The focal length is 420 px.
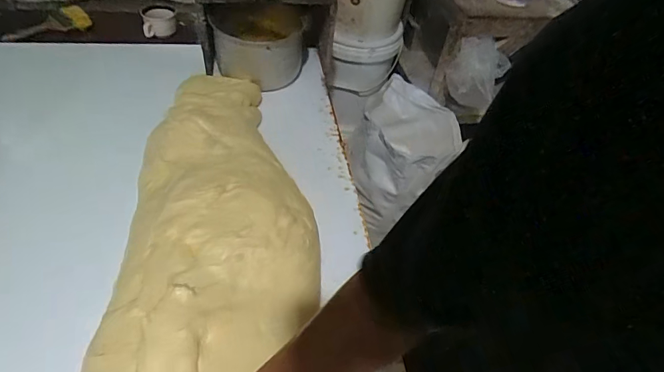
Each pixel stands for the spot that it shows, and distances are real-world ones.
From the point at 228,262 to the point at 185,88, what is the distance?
0.46 metres

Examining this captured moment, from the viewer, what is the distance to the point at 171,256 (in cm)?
57.9

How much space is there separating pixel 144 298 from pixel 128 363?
0.08 meters

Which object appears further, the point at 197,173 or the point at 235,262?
the point at 197,173

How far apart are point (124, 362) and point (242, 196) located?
0.27m

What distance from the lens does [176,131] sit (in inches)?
29.88

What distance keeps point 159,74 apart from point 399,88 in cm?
72.4

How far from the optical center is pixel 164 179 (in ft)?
2.31

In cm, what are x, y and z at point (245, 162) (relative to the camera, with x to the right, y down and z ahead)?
(-15.3, -4.2, 73.6)

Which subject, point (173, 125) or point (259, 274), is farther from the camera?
point (173, 125)

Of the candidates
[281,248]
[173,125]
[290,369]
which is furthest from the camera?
[173,125]

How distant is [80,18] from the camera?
1085 mm

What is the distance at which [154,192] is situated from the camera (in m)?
0.70

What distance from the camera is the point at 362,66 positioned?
52.96 inches

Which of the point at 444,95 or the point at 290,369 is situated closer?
the point at 290,369

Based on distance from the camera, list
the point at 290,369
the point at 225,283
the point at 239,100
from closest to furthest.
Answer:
the point at 290,369
the point at 225,283
the point at 239,100

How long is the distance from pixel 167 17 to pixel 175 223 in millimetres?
701

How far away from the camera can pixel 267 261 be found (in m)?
0.60

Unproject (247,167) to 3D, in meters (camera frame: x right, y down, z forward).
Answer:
(-0.146, -0.032, 0.724)

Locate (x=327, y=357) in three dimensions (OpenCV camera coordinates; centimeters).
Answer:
(-0.5, 15.9, 39.1)

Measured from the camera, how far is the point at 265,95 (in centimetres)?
97.2

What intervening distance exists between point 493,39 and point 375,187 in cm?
51.4

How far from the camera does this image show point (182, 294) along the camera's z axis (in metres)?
0.52
